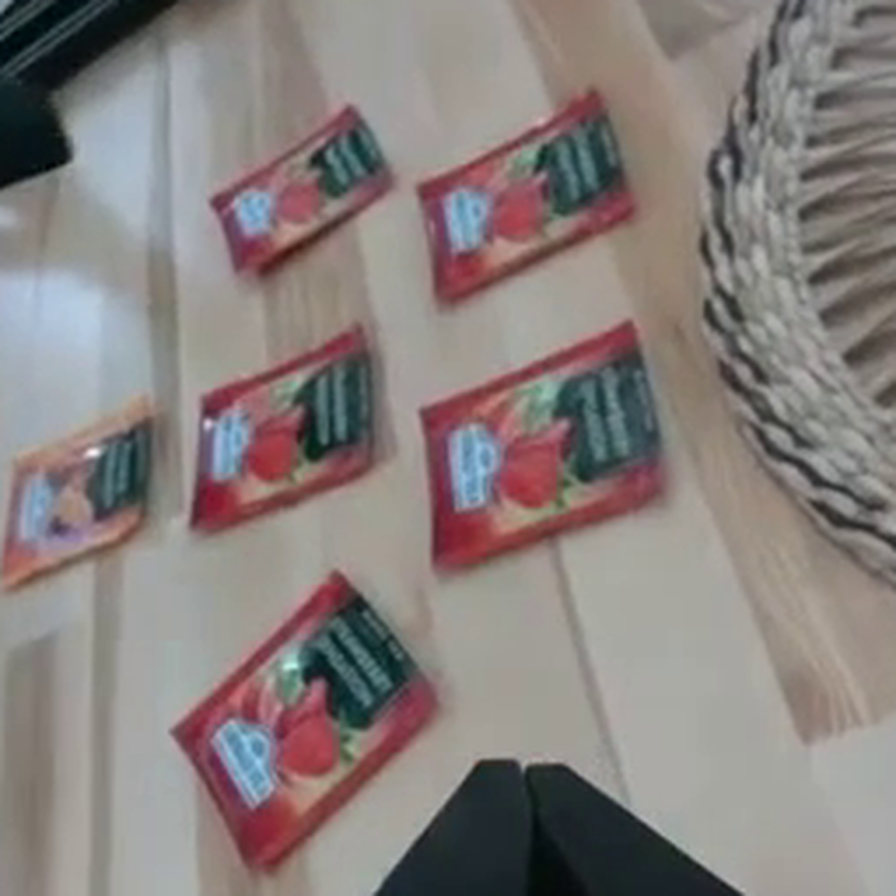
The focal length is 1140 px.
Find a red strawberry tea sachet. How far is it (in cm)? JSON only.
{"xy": [327, 701], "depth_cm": 34.0}
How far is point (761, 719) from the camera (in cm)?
27.4
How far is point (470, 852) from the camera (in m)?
0.085
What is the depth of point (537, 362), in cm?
36.9
